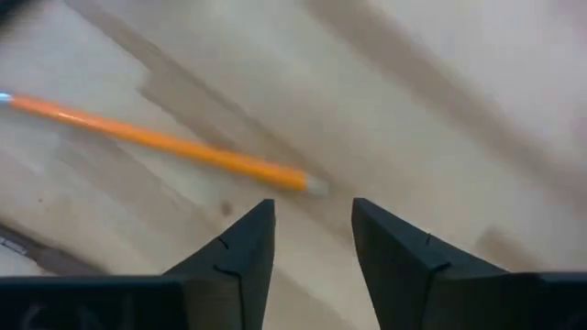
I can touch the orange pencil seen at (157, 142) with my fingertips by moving 7.8 centimetres to the left, 1.3 centimetres up and 4.8 centimetres forward.
